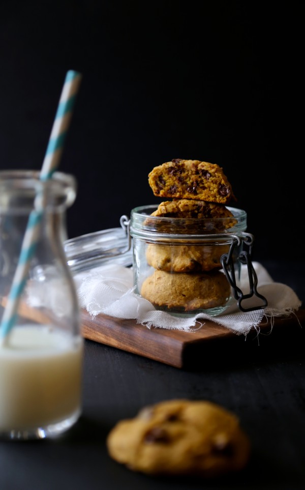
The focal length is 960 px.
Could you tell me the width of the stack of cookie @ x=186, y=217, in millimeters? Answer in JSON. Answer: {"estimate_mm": 63}
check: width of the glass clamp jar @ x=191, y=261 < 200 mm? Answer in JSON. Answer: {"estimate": true}
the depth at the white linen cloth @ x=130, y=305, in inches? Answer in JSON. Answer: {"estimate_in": 30}
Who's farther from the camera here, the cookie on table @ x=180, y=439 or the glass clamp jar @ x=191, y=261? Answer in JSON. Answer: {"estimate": "glass clamp jar"}
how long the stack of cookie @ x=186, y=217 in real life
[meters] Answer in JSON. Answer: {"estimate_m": 0.12}
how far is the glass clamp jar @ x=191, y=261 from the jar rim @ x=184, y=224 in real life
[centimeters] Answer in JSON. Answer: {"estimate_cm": 3}
